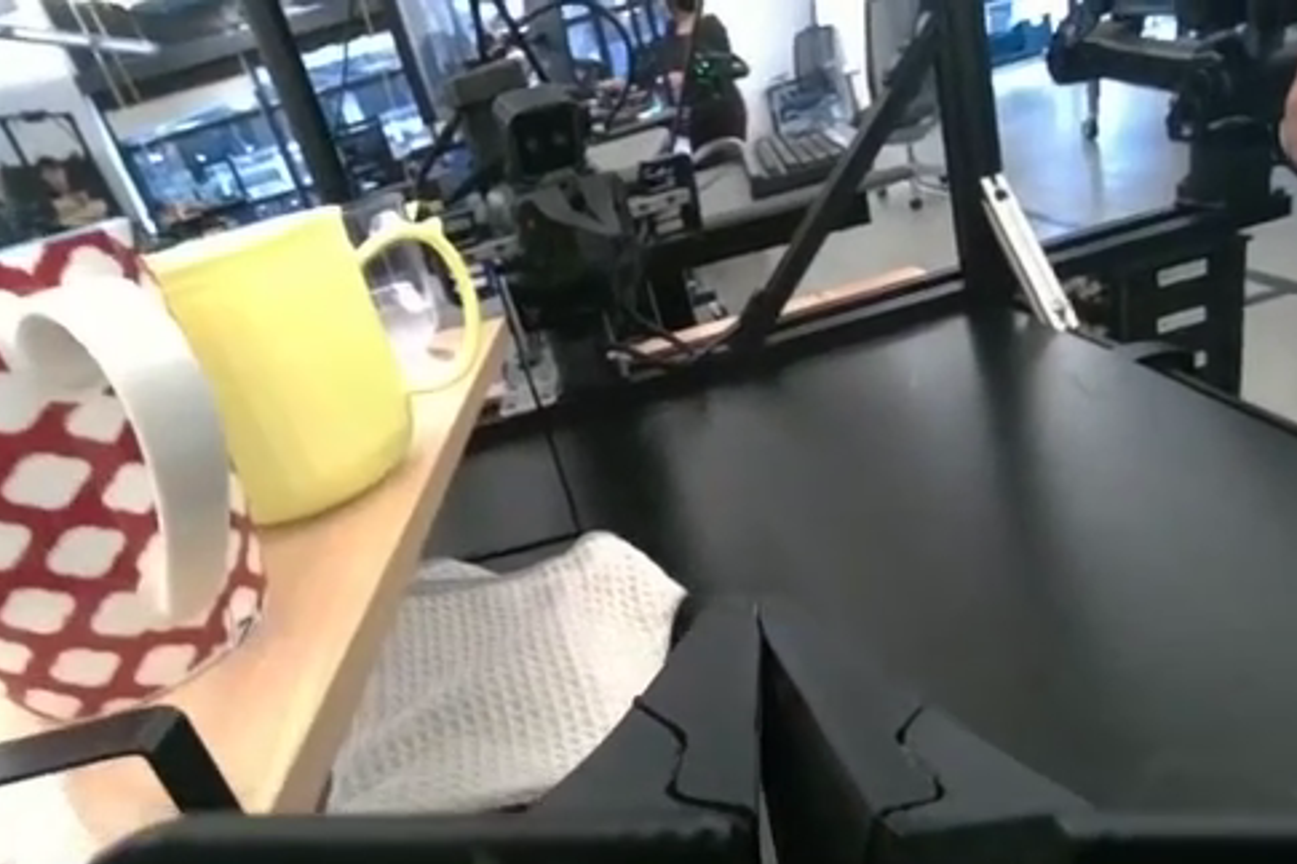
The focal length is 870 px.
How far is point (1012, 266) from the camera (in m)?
0.708
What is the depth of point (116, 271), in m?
0.185
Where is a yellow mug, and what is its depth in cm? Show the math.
Position in the image: (268, 295)
Edges: (287, 216), (392, 468)
Size in pixels = sqrt((392 - 287)^2 + (468 - 216)^2) = 273 px
True size ≈ 8.6 cm
Distance = focal length * true size / size in pixels = 870 * 8.6 / 273 = 27.4 cm
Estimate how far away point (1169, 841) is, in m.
0.035
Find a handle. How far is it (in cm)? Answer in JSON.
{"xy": [89, 335], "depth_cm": 16.0}
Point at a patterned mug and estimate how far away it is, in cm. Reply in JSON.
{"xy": [30, 493], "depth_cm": 17.7}
